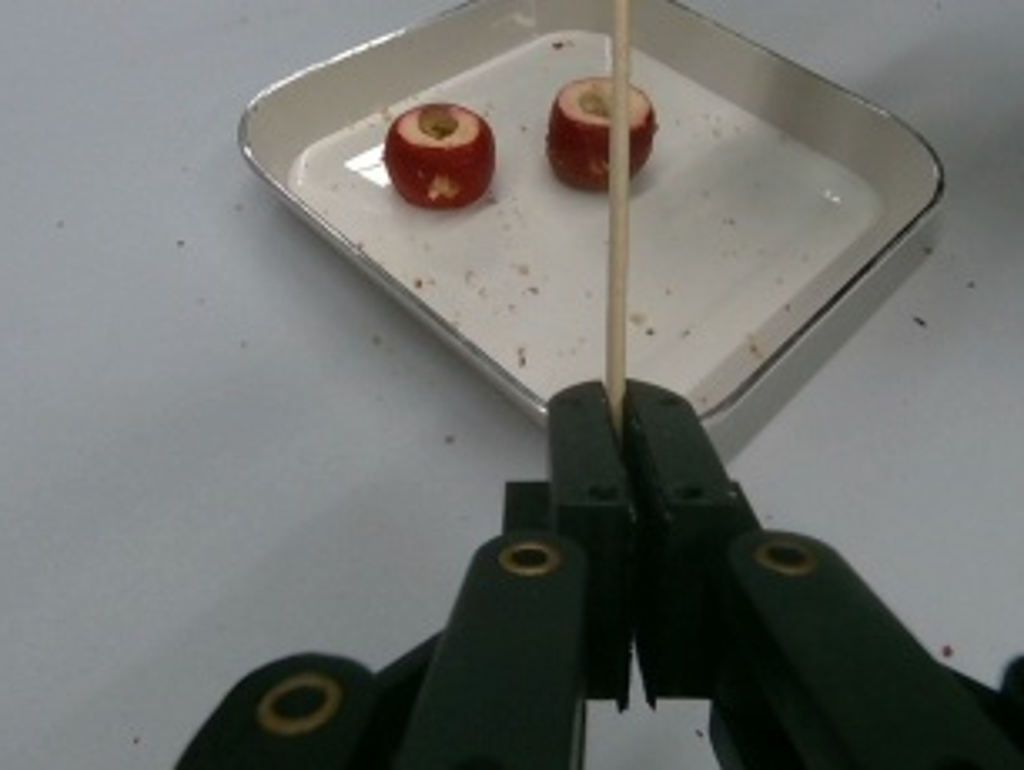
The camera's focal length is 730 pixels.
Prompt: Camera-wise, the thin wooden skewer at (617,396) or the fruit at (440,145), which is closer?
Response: thin wooden skewer

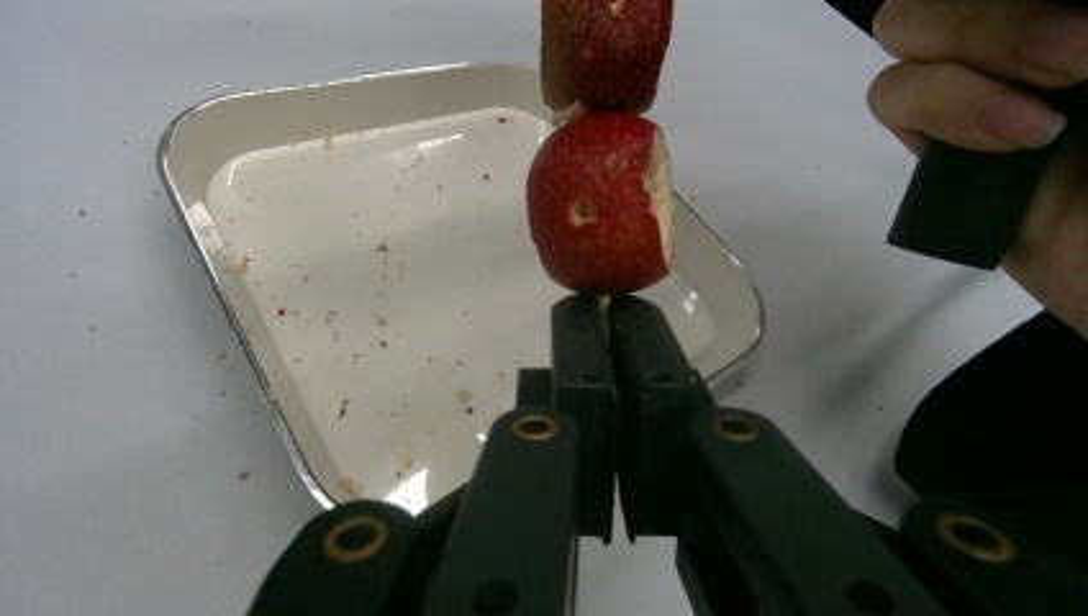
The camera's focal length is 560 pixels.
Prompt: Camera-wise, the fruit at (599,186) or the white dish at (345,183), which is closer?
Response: fruit

